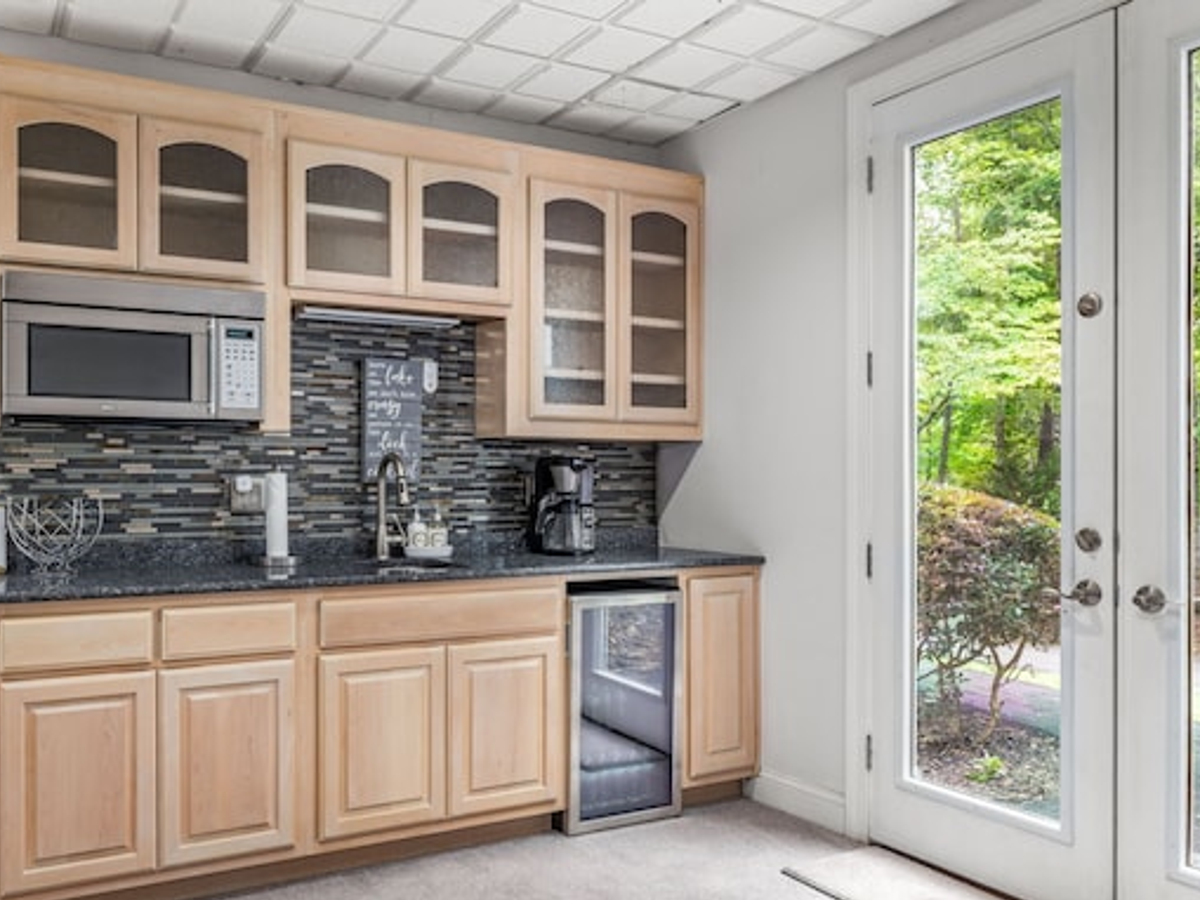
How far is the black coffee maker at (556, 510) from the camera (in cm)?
366.0
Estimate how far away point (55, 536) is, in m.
3.102
